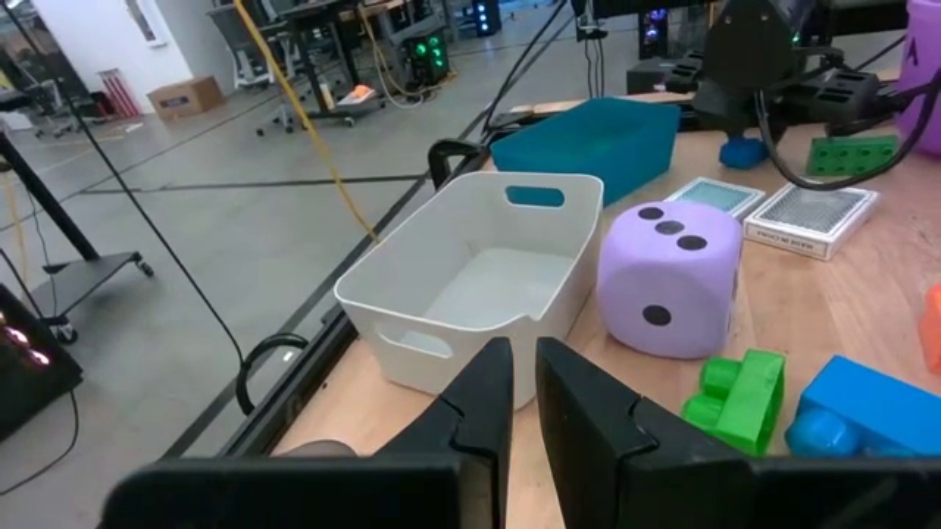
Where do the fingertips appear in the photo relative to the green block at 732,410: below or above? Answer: above
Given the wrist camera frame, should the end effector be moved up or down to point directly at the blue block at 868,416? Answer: down
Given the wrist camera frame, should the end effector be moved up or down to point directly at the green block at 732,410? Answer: down
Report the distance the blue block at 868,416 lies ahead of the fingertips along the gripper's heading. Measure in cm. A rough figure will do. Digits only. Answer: 9
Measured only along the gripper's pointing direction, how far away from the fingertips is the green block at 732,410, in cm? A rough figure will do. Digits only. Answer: 10
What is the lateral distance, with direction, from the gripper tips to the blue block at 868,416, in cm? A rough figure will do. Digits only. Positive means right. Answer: 17
